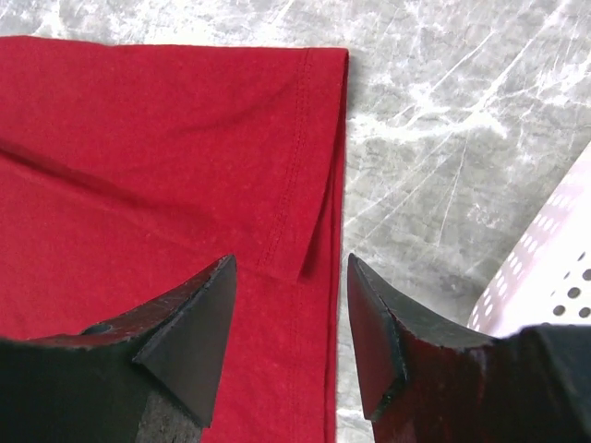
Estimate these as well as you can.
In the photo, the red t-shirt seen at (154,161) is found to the left of the gripper.
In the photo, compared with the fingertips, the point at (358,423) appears lower.
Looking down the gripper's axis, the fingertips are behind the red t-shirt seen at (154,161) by 94 millimeters.
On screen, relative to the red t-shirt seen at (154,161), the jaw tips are lower.
